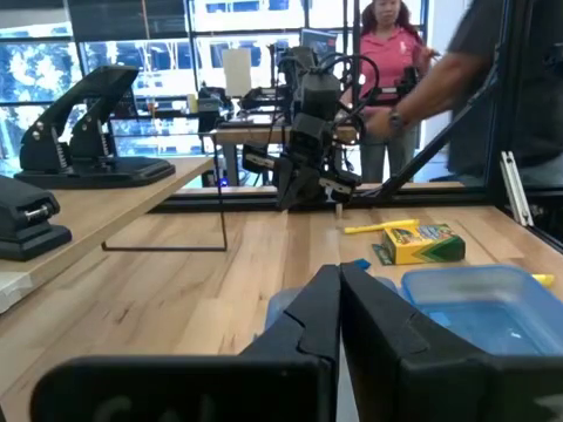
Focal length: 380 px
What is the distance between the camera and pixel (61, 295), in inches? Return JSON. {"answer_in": 19.2}
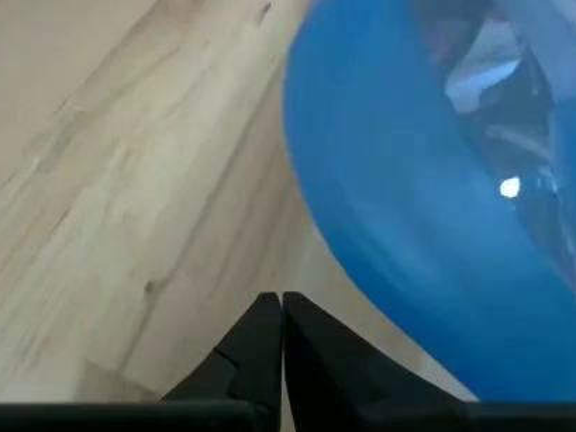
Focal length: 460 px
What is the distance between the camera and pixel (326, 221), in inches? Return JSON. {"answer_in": 5.8}
